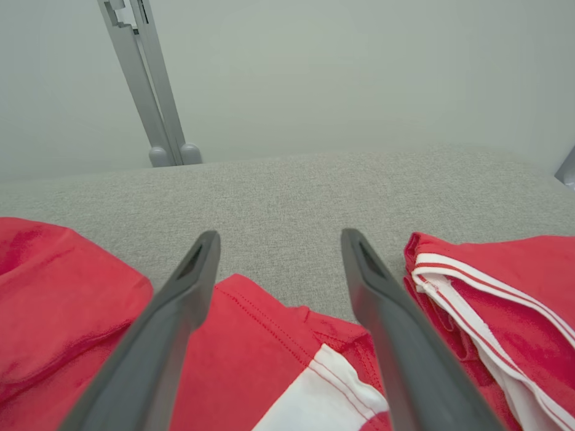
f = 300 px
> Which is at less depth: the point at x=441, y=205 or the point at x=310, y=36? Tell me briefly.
The point at x=441, y=205 is closer to the camera.
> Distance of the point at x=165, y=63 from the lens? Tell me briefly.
It's roughly 0.534 metres from the lens.
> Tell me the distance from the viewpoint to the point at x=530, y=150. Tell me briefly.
It's roughly 0.758 metres from the lens.
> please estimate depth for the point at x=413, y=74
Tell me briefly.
Around 0.602 metres.
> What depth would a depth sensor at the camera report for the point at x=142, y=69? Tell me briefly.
Depth: 0.533 metres.
